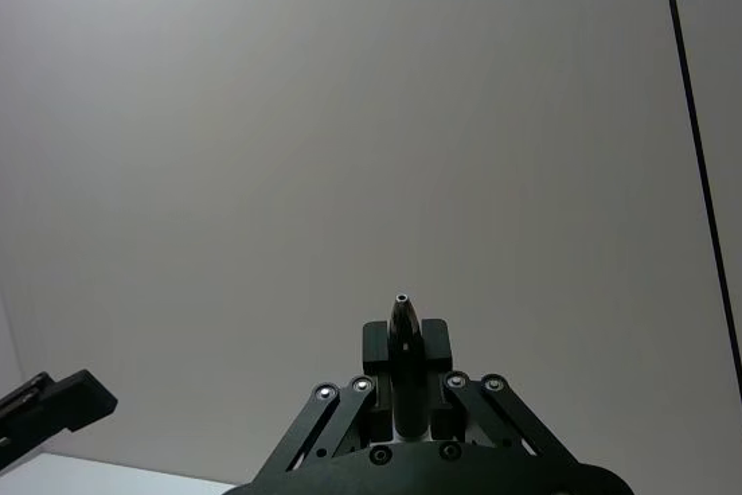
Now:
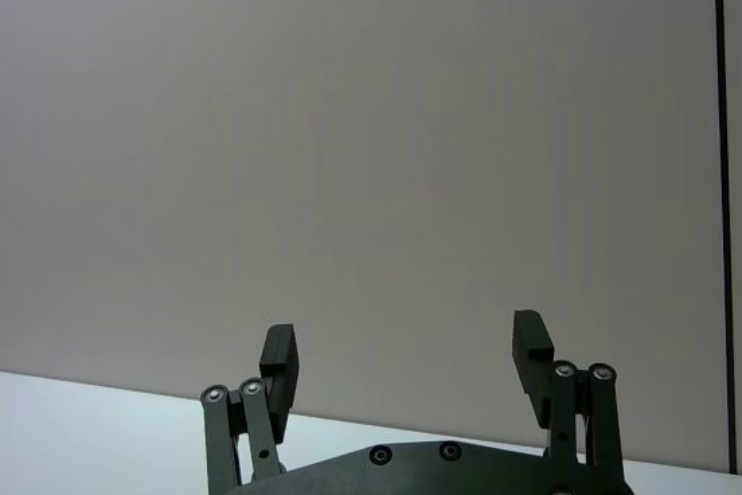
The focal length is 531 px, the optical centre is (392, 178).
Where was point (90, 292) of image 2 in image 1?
[193, 397]
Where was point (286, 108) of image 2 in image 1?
[355, 242]
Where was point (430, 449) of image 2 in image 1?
on the gripper
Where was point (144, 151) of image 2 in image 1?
[239, 277]
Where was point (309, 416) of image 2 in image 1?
out of view
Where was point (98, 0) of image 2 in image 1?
[203, 158]
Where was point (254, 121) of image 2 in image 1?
[329, 253]
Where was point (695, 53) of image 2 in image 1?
[692, 197]
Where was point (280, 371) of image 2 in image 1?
on the gripper
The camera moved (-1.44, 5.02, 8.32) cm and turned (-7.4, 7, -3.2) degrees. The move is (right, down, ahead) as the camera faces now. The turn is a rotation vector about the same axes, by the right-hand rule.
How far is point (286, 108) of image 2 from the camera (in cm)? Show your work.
In image 1: (355, 242)
Lens distortion: small
Without the rotation = (355, 242) rotated by (7.4, -7, 3.2) degrees = (288, 170)
Disparity in y = 170 - 108 = 62 px
Pixels from centre = 170 - 178 = -8 px
Depth = (focal length * move down - pixels from centre * move ahead) / disparity = (531 * 5.02 - (-8) * 8.32) / 62 = (2665.62 - (-66.56)) / 62 = 2732.18 / 62 = 44.1 cm
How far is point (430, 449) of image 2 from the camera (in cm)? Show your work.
In image 1: it moves with the camera, so can't triangulate
Depth ~ 10.1 cm
